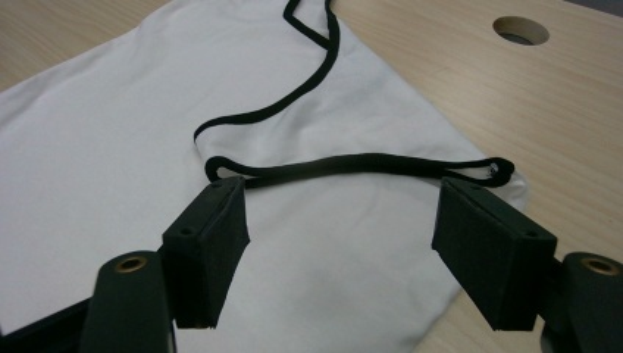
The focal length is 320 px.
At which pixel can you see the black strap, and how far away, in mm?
(353, 163), 203 mm

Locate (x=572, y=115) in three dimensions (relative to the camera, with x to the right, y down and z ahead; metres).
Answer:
(0.193, -0.045, 0.234)

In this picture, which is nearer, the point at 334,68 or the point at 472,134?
the point at 472,134

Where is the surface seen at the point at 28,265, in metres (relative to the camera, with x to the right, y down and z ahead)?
(-0.150, 0.047, 0.169)

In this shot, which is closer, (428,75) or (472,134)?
(472,134)

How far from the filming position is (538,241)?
2.54 inches

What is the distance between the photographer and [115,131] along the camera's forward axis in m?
0.224

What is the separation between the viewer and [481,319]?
0.505ft

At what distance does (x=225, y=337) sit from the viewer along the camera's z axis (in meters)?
0.148

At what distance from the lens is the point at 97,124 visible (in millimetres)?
227

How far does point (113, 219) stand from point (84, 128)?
0.086m

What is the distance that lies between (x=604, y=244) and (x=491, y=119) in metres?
0.102

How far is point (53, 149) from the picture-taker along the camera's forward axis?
21.5 centimetres

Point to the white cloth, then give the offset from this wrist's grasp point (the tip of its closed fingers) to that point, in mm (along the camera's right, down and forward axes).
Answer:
(110,133), offset (-149, -37, 110)

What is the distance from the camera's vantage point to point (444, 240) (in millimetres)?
92

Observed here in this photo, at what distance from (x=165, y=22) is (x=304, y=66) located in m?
0.148

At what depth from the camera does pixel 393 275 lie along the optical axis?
0.540ft

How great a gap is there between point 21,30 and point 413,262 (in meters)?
0.399

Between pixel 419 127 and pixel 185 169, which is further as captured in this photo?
pixel 419 127
